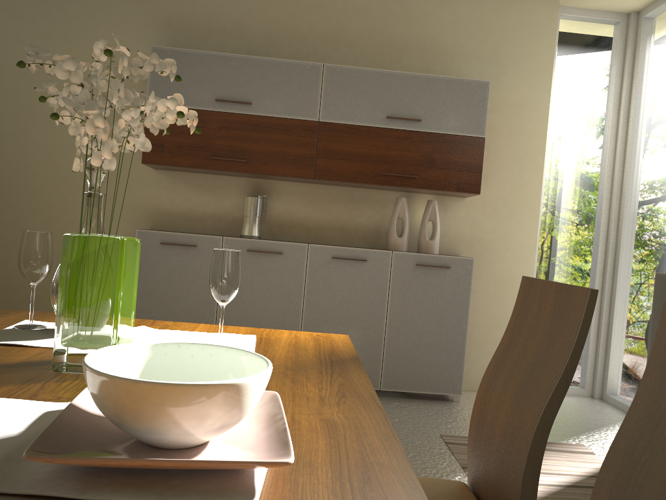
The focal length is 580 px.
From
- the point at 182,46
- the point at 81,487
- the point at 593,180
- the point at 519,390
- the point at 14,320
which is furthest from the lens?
the point at 593,180

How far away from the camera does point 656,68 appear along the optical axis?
4.17 m

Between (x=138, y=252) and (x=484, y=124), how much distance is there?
3.31m

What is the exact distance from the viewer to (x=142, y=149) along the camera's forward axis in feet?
3.59

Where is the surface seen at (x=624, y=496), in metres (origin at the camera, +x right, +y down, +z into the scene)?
(0.43, 0.36, 0.85)

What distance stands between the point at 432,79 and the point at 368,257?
1.29 meters

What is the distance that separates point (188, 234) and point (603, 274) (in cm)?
317

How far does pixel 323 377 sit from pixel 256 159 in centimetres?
291

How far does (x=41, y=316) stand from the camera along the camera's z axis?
1.58 meters

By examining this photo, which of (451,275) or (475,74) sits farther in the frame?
(475,74)

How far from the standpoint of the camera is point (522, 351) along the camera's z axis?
1362mm

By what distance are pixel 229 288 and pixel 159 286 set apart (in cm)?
275

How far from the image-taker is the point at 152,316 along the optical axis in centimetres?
389

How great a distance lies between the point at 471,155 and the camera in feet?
13.1

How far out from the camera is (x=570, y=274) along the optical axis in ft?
14.8

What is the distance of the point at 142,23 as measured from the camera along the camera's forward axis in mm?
4164

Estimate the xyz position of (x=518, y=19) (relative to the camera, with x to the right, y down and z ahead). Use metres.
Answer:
(1.39, -1.73, 4.32)

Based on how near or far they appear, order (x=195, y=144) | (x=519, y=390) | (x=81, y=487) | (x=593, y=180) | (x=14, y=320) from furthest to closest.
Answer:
1. (x=593, y=180)
2. (x=195, y=144)
3. (x=14, y=320)
4. (x=519, y=390)
5. (x=81, y=487)

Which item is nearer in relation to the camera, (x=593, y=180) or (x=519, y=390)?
(x=519, y=390)

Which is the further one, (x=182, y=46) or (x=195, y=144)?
(x=182, y=46)

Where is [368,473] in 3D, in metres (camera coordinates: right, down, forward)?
(0.04, 0.27, 0.71)

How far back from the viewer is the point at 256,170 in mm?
3901

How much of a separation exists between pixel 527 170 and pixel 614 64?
3.67 ft
